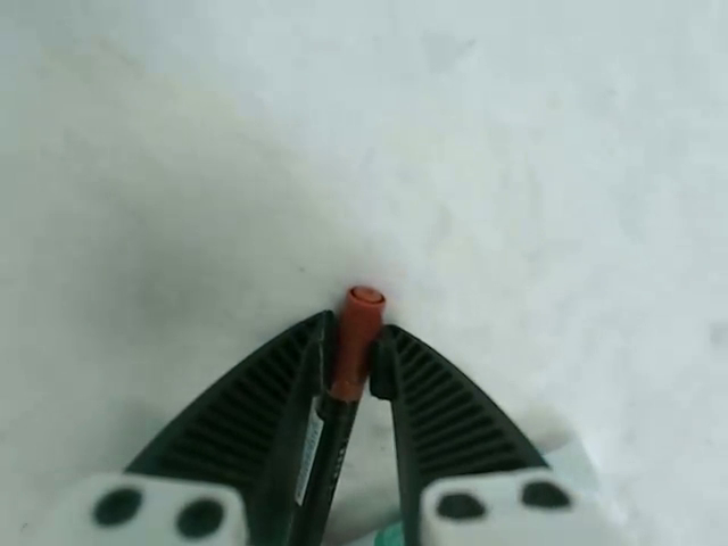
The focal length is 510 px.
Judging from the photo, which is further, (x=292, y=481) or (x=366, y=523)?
(x=366, y=523)

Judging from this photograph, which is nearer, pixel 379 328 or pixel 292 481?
pixel 292 481

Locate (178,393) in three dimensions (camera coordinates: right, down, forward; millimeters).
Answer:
(-55, 33, 143)

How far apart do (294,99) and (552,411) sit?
0.341ft

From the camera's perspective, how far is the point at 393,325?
0.130 meters

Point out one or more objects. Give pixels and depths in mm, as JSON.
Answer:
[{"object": "pen", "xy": [364, 302], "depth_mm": 128}]

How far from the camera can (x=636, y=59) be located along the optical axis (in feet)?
0.358

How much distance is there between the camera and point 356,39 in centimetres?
11.0

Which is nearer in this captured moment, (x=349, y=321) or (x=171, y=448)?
(x=171, y=448)

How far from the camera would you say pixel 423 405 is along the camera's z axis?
0.339 ft

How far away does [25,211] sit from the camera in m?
0.127

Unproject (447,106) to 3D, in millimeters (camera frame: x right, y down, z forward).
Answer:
(16, -37, 114)

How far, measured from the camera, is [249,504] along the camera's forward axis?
0.264ft

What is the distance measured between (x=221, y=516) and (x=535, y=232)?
89 mm

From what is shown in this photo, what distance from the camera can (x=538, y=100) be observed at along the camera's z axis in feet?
0.370

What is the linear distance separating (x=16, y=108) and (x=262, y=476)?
102 millimetres

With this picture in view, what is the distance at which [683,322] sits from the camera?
0.129m

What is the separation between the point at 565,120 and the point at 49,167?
0.395 feet
